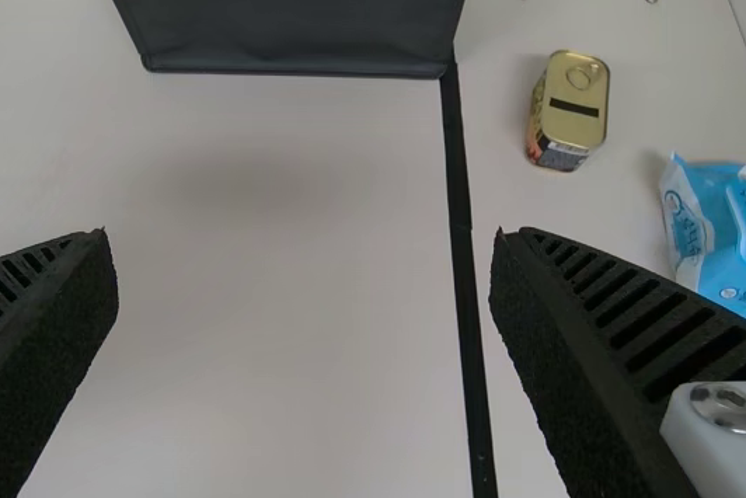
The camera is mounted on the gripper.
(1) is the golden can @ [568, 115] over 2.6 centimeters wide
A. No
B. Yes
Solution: B
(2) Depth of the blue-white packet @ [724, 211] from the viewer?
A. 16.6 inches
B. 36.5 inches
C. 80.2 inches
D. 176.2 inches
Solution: A
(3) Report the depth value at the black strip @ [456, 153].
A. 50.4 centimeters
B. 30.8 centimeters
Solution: A
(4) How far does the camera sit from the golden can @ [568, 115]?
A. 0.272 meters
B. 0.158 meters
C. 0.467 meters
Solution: C
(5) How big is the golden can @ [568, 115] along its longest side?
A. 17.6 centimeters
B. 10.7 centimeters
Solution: B
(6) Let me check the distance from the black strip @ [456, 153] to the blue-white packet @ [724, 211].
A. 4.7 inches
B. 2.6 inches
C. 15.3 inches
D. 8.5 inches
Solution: D
